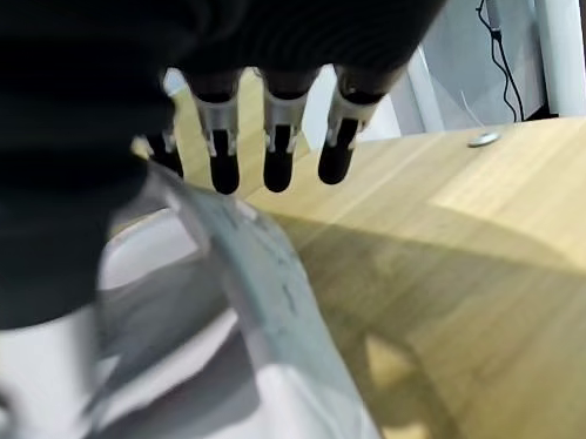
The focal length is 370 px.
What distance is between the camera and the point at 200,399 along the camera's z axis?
0.110 m

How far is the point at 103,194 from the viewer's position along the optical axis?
0.060m

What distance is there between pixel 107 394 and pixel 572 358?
0.540ft

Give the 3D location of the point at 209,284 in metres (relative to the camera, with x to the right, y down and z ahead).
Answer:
(-0.040, 0.031, 0.171)

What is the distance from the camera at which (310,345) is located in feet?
0.320

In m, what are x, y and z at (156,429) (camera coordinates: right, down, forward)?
(-0.041, 0.063, 0.105)

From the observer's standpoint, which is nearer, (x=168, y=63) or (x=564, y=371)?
(x=168, y=63)

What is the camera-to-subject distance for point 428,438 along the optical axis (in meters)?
0.129

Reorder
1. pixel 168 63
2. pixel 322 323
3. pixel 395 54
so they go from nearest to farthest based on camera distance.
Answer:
1. pixel 168 63
2. pixel 395 54
3. pixel 322 323

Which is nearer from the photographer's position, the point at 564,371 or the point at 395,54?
the point at 395,54

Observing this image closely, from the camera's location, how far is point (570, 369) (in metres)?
0.132

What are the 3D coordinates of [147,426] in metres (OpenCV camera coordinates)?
(-0.045, 0.064, 0.106)

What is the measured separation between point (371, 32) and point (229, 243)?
58mm

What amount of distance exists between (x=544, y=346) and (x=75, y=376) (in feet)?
0.516

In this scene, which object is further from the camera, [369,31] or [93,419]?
[93,419]

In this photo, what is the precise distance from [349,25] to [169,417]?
113mm

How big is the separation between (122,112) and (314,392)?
0.232 feet

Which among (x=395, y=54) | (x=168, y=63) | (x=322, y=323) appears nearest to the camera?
(x=168, y=63)

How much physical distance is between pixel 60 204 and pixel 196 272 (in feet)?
0.439

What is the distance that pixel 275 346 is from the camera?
8.5cm

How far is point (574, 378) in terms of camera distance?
0.129 m

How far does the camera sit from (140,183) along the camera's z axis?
2.51 inches

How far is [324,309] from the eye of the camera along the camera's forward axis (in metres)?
0.219
